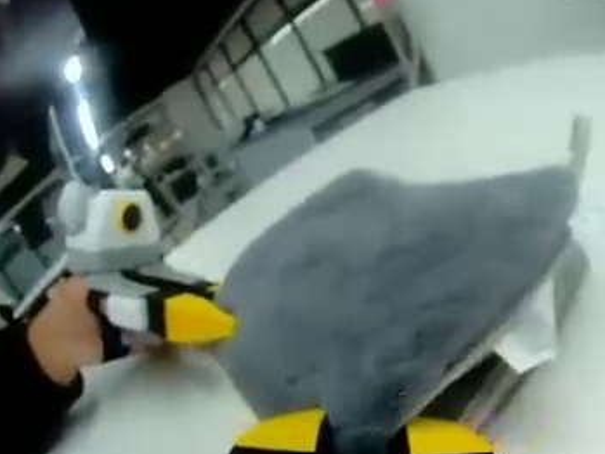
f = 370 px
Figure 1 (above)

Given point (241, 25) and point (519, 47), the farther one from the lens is point (241, 25).
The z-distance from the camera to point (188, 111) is 18.3 ft.
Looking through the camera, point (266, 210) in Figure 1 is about 1.9 ft away.
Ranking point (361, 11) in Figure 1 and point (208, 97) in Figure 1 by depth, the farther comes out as point (208, 97) in Figure 1.
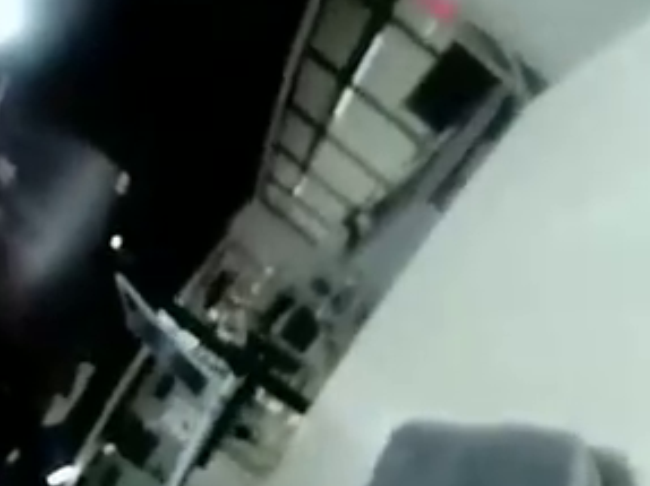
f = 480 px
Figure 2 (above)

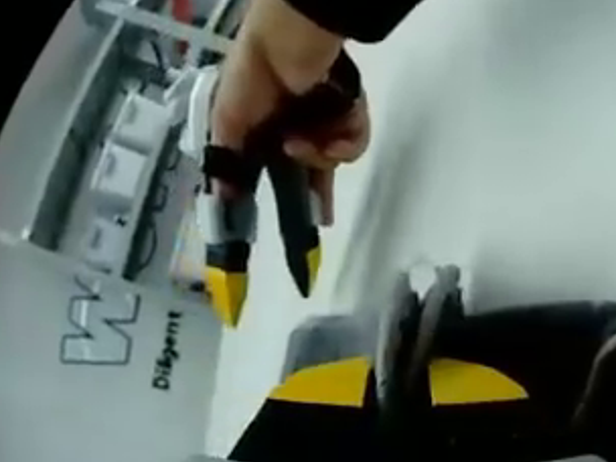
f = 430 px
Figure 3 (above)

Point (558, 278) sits 0.4 ft from the camera.
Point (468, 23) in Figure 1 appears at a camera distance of 6.5 ft.
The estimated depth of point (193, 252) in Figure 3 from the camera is 7.9 ft.
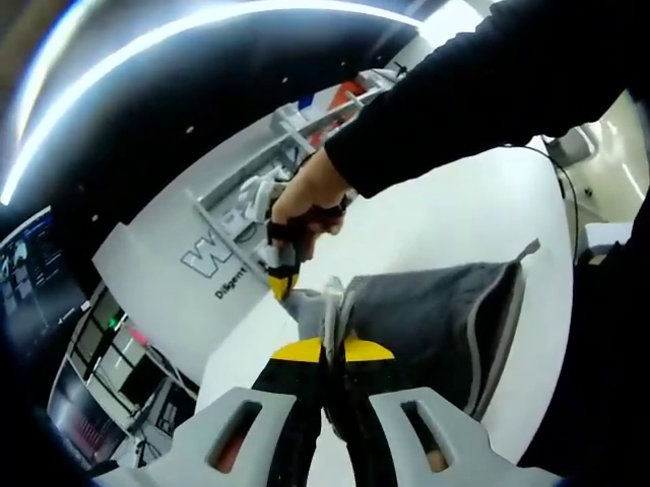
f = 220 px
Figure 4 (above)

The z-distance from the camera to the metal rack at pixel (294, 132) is 8.2 ft.
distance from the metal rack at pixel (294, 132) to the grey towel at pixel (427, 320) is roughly 9.1 ft
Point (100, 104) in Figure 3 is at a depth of 8.4 ft.
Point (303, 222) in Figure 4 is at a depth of 0.9 ft.
